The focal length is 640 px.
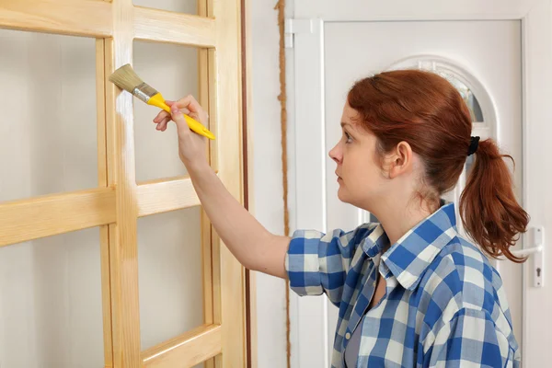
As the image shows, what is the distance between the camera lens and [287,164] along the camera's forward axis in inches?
89.0

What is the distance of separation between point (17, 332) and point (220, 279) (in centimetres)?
48

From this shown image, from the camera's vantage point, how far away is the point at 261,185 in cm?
227

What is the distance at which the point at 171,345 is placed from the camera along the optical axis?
1.27m

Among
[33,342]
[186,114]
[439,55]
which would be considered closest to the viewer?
[33,342]

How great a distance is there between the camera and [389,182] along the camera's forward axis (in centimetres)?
127

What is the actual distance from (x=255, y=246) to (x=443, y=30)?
122 cm

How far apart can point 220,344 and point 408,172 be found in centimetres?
55

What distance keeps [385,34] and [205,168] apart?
120 cm

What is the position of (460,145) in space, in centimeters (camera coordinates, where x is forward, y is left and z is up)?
(126, -36, 7)

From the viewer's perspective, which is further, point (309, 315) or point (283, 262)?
point (309, 315)

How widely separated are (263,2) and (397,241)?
1.27 m

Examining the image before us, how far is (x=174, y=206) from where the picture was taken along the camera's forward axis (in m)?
1.26

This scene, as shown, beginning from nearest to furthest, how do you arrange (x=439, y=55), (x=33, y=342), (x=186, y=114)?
(x=33, y=342), (x=186, y=114), (x=439, y=55)

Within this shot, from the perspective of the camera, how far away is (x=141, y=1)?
3.99ft

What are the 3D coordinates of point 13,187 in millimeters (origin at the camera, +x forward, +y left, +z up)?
(980, 400, -5)

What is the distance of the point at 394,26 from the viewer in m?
2.22

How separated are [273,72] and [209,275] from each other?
104 centimetres

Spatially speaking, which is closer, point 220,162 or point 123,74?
point 123,74

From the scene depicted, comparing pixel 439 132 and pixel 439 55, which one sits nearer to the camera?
pixel 439 132

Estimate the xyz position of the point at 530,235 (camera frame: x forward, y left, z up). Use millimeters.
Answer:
(2238, -885, -178)

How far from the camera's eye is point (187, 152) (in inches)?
48.5

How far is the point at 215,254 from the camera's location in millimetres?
1396
